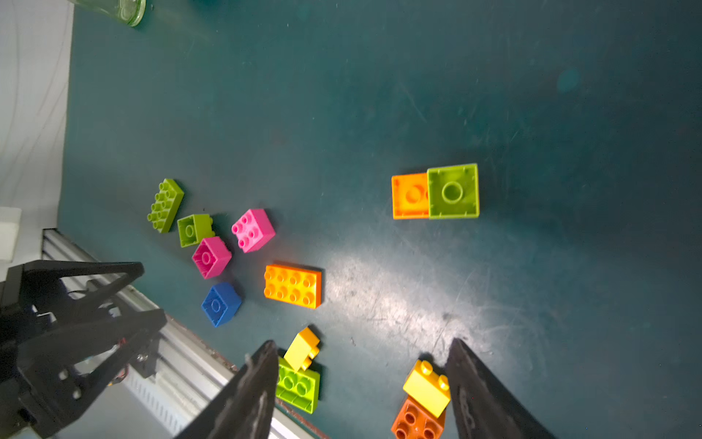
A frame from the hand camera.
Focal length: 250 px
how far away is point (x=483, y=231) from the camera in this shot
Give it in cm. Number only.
19
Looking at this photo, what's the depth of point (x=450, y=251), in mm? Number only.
197
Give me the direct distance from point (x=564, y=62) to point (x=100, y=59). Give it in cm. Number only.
65
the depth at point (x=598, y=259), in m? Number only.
0.16
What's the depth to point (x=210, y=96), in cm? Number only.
31
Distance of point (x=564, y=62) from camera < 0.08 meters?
No.
